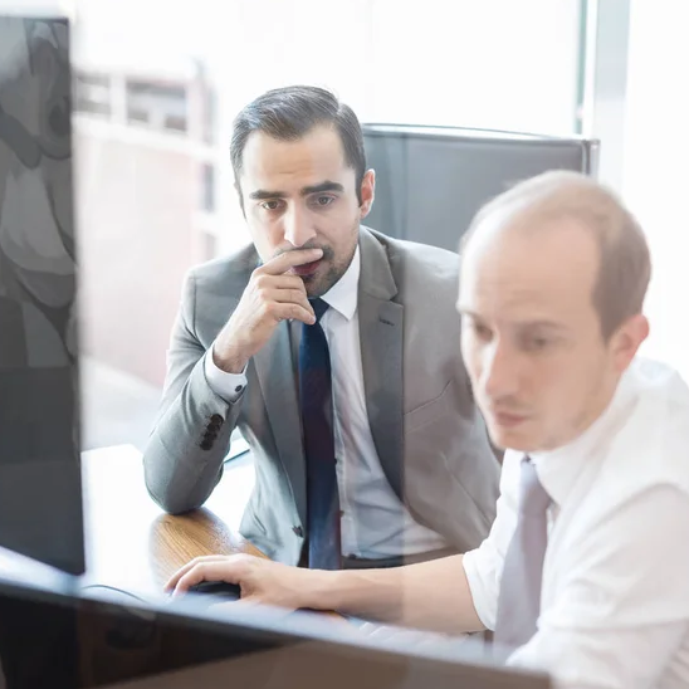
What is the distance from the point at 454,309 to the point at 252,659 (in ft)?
1.03

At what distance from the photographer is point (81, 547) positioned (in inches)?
33.9

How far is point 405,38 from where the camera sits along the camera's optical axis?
87 centimetres

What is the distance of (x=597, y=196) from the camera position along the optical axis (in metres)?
0.68

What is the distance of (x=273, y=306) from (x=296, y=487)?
0.61ft

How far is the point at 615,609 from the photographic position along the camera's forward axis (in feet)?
2.11

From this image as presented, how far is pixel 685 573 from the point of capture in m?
0.64

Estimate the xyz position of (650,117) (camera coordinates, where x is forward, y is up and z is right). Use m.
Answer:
(0.77, 0.19, 0.26)

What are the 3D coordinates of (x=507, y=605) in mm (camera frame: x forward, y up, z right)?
(742, -209, 131)

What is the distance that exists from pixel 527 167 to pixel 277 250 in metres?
0.24

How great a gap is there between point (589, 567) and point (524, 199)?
275mm

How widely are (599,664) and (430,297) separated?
33cm

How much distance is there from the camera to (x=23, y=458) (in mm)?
847

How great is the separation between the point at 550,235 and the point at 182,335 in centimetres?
39

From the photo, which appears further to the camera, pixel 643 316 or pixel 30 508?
pixel 30 508

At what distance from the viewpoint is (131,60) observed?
899 mm

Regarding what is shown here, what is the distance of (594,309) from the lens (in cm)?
66

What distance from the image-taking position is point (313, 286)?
0.86 m

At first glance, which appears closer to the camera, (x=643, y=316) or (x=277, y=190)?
(x=643, y=316)

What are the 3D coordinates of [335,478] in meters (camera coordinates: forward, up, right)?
(0.90, -0.13, -0.01)

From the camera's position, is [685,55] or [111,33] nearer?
[685,55]
